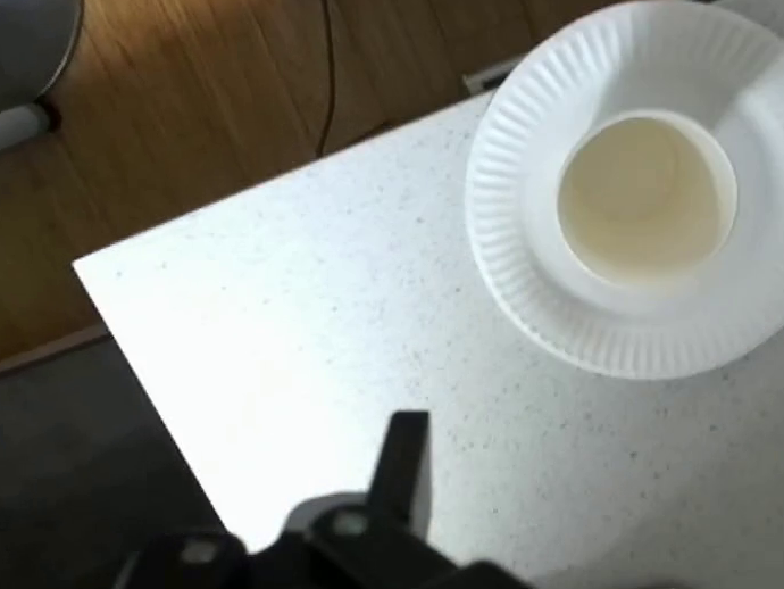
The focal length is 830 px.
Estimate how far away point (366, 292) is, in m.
0.54
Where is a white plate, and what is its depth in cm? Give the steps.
Pixel: (676, 55)
Edges: (657, 1), (657, 378)
Span in pixels = 378 - 1 = 377 px
True span ~ 22.3 cm
Distance = focal length * true span / span in pixels = 830 * 22.3 / 377 = 49.1 cm
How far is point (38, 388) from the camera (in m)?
1.01
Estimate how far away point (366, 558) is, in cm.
10.9
